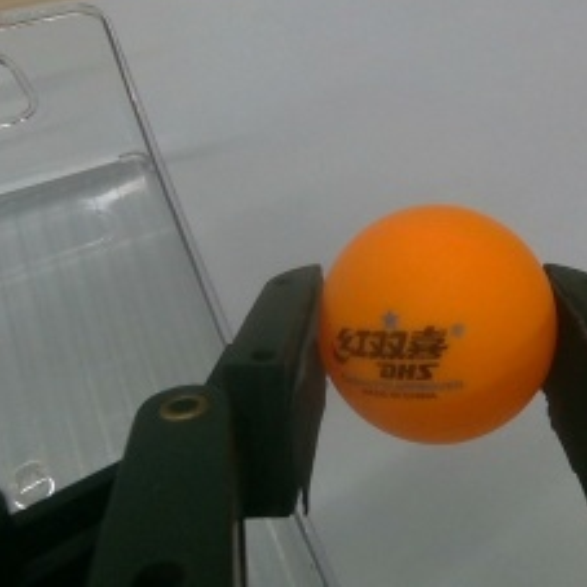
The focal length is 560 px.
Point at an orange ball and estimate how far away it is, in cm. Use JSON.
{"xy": [435, 340], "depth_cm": 6.9}
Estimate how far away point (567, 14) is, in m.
0.335
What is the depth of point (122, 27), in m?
0.289
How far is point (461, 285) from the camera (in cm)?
7.1
